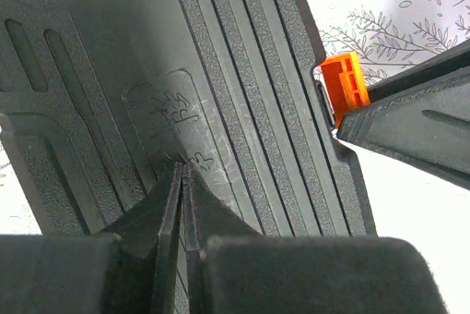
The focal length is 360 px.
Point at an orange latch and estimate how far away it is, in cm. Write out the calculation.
Pixel: (342, 72)
Opposite edges: (338, 56), (351, 110)
Size in pixels = √((351 - 338)² + (110 - 56)²) = 56 px
Real size ≈ 2.7 cm
Distance = focal length × real size / size in pixels = 360 × 2.7 / 56 = 17.4 cm
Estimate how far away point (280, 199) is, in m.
0.16
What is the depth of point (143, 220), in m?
0.09
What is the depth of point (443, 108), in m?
0.15
